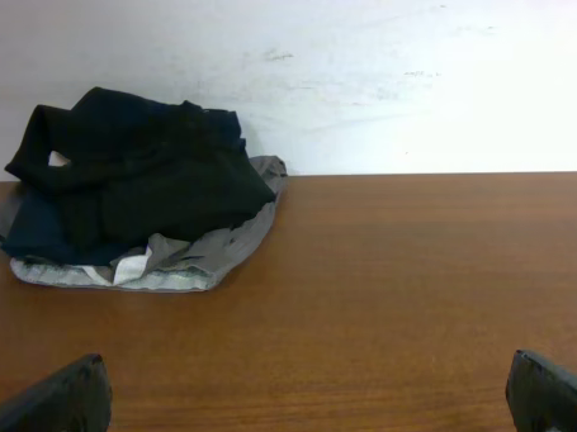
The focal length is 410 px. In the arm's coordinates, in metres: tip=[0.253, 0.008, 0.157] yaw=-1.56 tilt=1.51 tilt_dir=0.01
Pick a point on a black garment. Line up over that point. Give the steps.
Black garment: pixel (160, 176)
Spot straight below the gripper: below the image
Error right in the image ≈ -0.159 m
Error up in the image ≈ 0.335 m
Image right, in the arm's axes = (cos(yaw), sin(yaw)) = (cos(-1.56), sin(-1.56)) = (0.011, -1.000)
Image up, in the arm's axes = (-sin(yaw), cos(yaw)) = (1.000, 0.011)
Move = error right · image right + error up · image up = -0.159 · (0.011, -1.000) + 0.335 · (1.000, 0.011) = (0.333, 0.163) m
Target = tip + move = (0.253, 0.008) + (0.333, 0.163) = (0.586, 0.171) m
Distance to move = √(0.333² + 0.163²) = 0.371 m
Lined up to begin with (within 0.02 m)? 0.371 ≥ 0.02, so no
